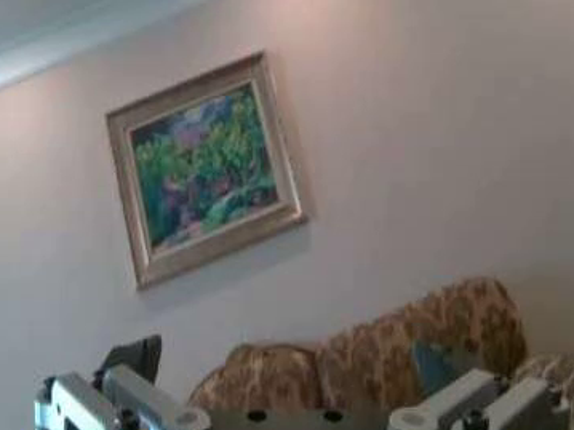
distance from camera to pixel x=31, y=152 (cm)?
235.4 cm, roughly.
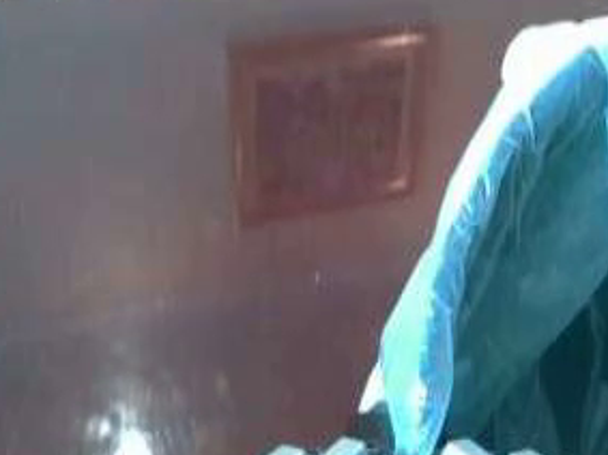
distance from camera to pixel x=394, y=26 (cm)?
89.0 cm, roughly.
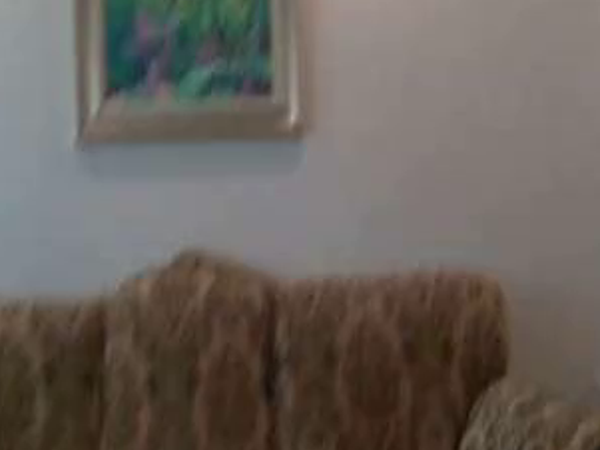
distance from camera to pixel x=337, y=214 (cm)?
233.1 cm, roughly.
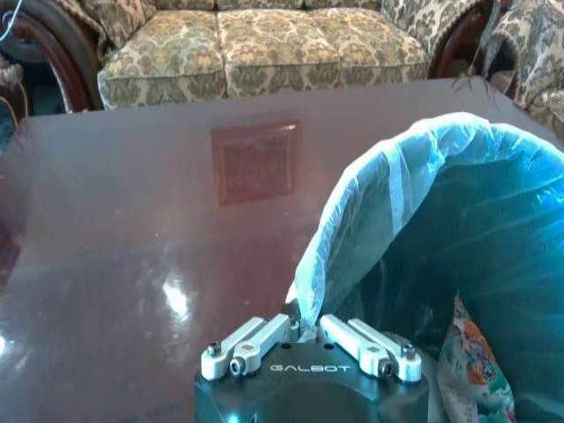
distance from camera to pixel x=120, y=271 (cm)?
53.7 cm, roughly.
